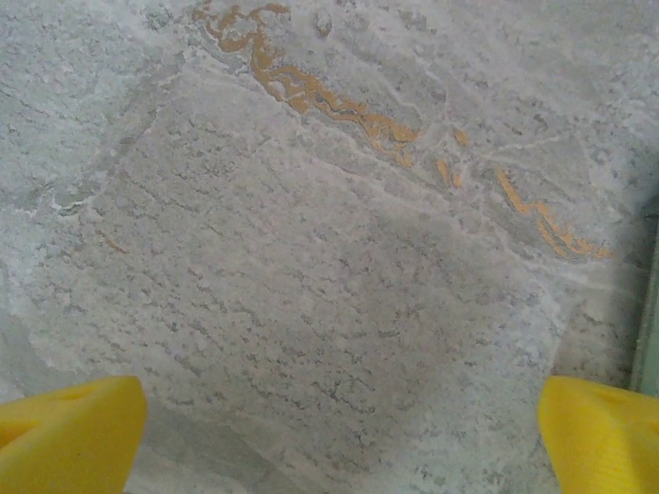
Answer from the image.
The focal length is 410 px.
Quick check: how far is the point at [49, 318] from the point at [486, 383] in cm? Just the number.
12.2
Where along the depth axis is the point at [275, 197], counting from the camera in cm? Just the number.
10.7
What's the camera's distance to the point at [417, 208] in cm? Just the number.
10.2
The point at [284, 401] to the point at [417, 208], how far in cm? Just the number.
6.1
